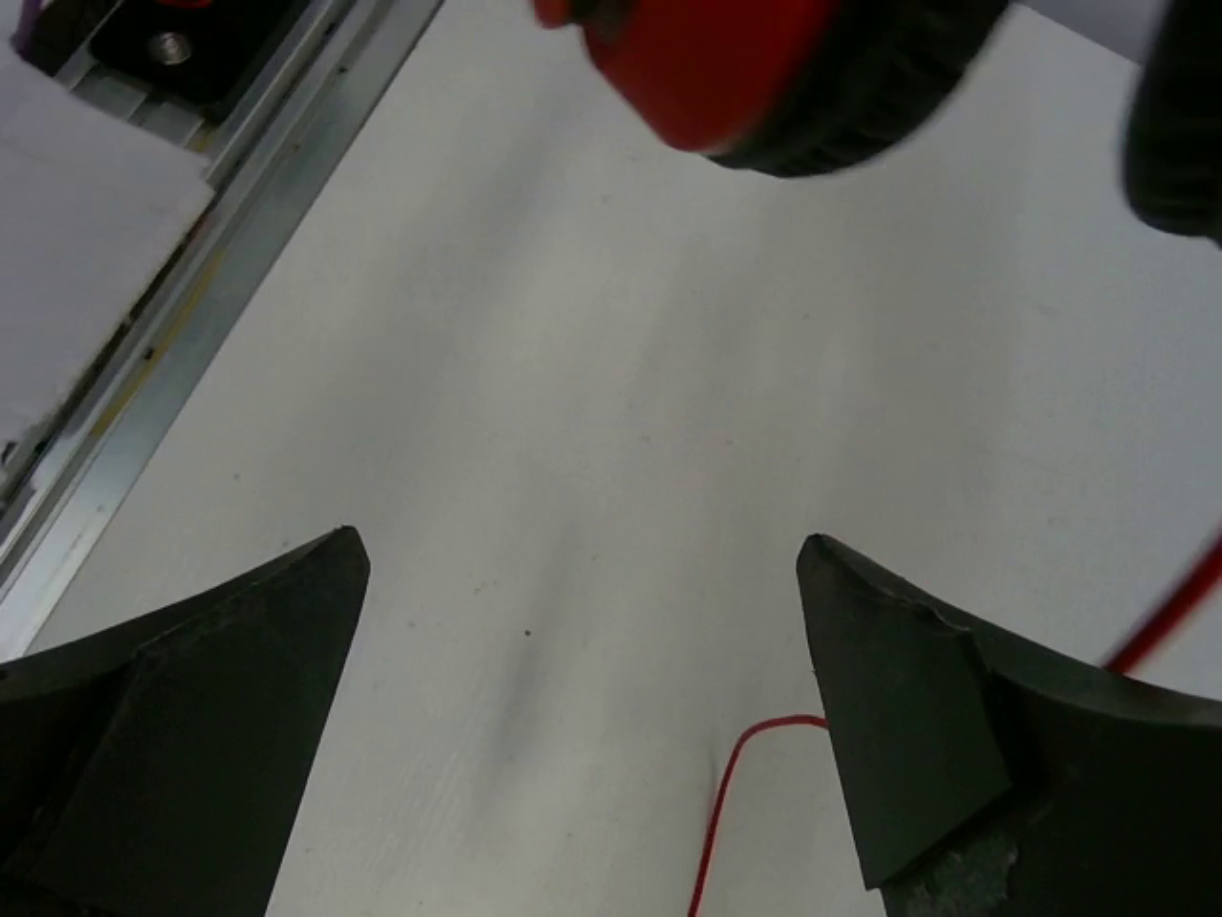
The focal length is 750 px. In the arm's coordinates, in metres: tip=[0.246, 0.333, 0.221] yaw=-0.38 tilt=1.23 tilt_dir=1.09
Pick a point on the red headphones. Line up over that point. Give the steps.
Red headphones: pixel (778, 86)
Going straight down, the gripper lands at: (480, 650)
Offset right in the image: about 0.004 m
Offset up in the image: about 0.038 m
Image right, in the arm's axes = (cos(yaw), sin(yaw)) = (cos(-0.38), sin(-0.38)) = (0.929, -0.371)
Image up, in the arm's axes = (-sin(yaw), cos(yaw)) = (0.371, 0.929)
Move = offset right * image right + offset up * image up = 0.004 * (0.929, -0.371) + 0.038 * (0.371, 0.929) = (0.018, 0.034) m
New position = tip + move = (0.246, 0.333) + (0.018, 0.034) = (0.264, 0.367) m
Distance to move = sqrt(0.018^2 + 0.034^2) = 0.038 m
Lined up to begin with (within 0.02 m)? 0.038 >= 0.02, so no
